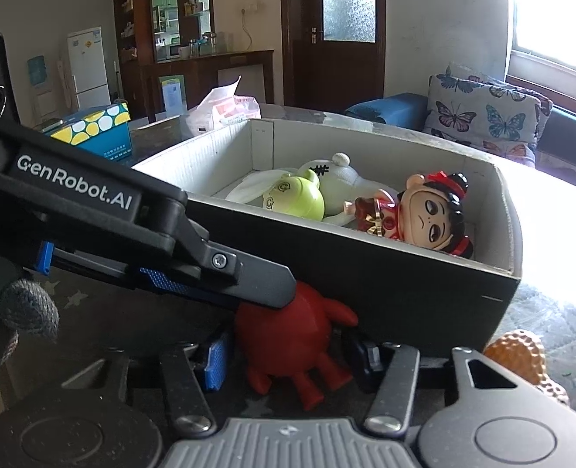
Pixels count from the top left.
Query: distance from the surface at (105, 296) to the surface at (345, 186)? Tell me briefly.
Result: It's about 21.0 centimeters.
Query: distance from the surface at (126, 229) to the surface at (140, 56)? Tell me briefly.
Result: It's about 471.0 centimeters.
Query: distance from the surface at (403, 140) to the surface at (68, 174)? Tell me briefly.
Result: It's about 28.5 centimeters.
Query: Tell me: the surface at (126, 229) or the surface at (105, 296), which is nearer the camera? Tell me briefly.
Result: The surface at (126, 229) is in front.
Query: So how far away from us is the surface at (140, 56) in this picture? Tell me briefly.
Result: That's 360.8 centimeters.
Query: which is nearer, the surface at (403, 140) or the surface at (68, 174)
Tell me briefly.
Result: The surface at (68, 174) is closest.
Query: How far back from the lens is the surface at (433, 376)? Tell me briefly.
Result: Around 8.4 centimeters.
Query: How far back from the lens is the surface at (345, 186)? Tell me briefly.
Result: Depth: 26.2 centimeters.
